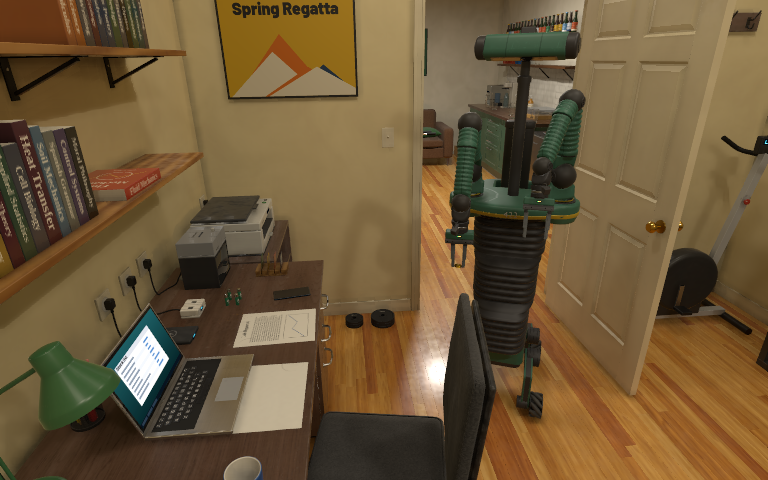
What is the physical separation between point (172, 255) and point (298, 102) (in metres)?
1.082

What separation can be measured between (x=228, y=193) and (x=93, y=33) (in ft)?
5.103

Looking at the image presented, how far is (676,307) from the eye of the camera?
2.786 meters

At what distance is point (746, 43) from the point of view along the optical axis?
8.608 feet

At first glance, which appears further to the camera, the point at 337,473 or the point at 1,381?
the point at 337,473

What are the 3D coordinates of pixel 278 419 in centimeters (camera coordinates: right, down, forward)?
(-28.9, 49.2, 121.5)

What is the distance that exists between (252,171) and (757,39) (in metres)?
3.095

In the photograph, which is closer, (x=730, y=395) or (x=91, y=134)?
(x=91, y=134)

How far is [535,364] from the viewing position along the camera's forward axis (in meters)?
2.188

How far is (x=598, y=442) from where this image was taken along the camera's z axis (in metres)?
2.026

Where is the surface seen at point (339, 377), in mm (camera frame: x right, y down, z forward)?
(-248, 765, 2464)

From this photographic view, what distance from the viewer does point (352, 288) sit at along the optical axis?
3.003 m

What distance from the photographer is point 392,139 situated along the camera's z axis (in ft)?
8.664

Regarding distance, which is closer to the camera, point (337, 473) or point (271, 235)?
point (337, 473)

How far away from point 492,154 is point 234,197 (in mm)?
4613

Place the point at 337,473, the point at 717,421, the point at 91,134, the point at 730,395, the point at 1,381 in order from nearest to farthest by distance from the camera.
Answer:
the point at 1,381
the point at 337,473
the point at 91,134
the point at 717,421
the point at 730,395

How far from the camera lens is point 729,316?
113.86 inches

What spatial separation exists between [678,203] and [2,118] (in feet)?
7.704

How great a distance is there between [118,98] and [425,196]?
423.1 centimetres

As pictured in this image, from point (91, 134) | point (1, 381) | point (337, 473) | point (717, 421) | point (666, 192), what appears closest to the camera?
point (1, 381)

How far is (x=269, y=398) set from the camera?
1.289 meters

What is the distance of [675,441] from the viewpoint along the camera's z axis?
2.025m

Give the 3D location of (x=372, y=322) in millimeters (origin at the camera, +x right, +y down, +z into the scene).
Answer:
(-76, 545, 2927)
